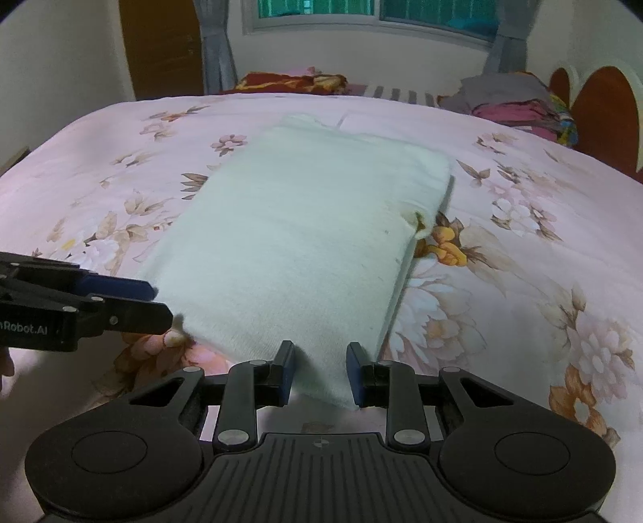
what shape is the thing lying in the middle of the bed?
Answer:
roughly rectangular and flat
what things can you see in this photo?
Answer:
a folded pale cloth on a bed with a floral sheet, two black grippers, piles of fabric at the back, and a window with grey curtains.
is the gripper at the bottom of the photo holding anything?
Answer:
no, its jaws are open and empty
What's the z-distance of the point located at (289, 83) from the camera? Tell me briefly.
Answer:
Close to 127.9 centimetres.
